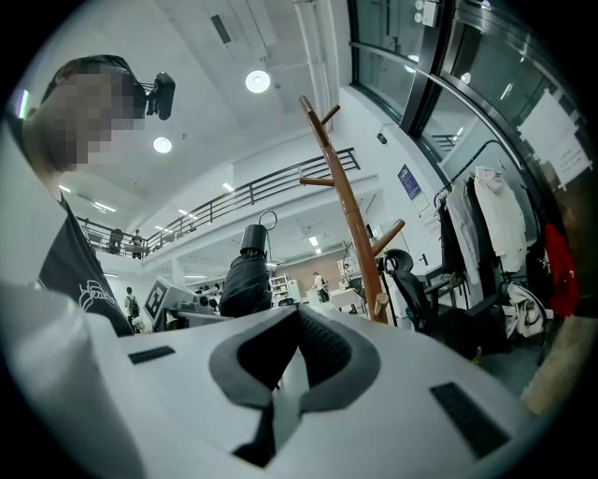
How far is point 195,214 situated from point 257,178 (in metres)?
2.047

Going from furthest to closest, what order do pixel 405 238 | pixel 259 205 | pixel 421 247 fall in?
pixel 259 205, pixel 405 238, pixel 421 247

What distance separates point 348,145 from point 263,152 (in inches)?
90.17

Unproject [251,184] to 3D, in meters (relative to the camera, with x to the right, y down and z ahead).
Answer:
(-1.149, -1.270, 3.182)

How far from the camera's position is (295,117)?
3.183m

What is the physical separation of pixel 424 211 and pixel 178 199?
6.575 meters

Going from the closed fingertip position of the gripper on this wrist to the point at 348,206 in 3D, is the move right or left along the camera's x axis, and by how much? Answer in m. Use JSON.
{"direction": "right", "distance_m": 0.106}

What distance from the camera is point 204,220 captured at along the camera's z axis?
3.321 meters

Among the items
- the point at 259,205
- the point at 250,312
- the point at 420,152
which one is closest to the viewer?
the point at 250,312

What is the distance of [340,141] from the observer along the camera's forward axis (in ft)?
10.167

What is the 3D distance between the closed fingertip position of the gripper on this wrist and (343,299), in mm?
3974

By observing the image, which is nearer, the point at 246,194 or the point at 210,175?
the point at 246,194

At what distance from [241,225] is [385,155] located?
2.940 meters

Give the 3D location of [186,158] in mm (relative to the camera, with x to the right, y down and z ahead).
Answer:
(-3442, -2404, 3277)

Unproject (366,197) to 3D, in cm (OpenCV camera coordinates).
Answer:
(146.3, -86.9, 285.8)

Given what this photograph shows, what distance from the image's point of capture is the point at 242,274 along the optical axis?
17.0cm

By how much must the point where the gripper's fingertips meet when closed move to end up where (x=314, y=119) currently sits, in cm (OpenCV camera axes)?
(4.1, -32.4, 16.0)

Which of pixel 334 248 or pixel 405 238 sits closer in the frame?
pixel 405 238

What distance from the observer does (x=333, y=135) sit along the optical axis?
10.546ft

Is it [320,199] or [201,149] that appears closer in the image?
[320,199]

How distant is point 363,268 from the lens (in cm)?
24.4

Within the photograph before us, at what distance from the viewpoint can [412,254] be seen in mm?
1966

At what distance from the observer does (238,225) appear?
9.219ft

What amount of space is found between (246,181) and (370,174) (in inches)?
114.32

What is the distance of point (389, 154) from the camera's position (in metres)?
1.778

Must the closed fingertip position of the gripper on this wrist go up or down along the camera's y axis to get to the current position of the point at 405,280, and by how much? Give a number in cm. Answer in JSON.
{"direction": "down", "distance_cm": 18.3}

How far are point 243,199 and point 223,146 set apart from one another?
191.1 cm
